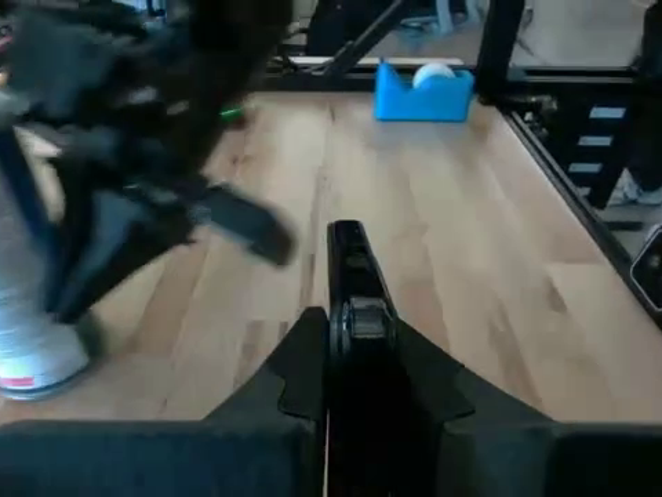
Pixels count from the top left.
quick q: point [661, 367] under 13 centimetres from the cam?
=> no
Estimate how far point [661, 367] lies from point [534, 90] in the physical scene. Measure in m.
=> 0.524 metres
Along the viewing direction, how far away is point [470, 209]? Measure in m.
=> 0.448 metres
